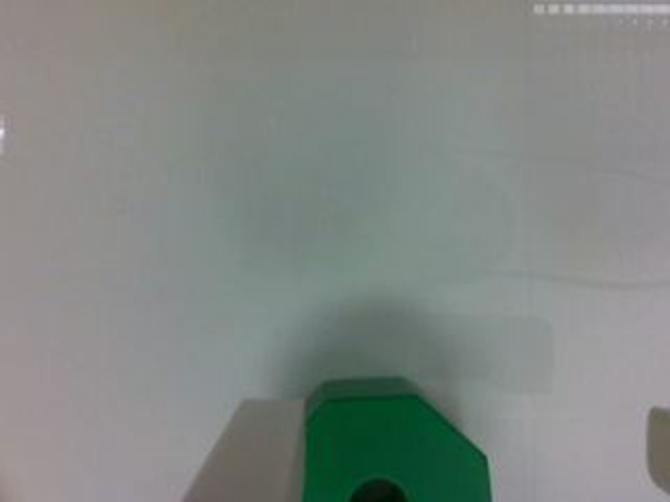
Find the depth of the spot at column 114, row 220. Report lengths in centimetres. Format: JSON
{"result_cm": 20.2}

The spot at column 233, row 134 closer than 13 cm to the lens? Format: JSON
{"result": false}

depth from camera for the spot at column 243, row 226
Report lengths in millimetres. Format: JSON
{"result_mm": 202}

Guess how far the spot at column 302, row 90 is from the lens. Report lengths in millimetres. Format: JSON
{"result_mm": 204}

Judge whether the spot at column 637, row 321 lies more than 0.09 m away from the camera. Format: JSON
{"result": true}

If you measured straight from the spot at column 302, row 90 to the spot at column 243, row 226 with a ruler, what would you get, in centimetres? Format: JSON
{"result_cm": 4.7}

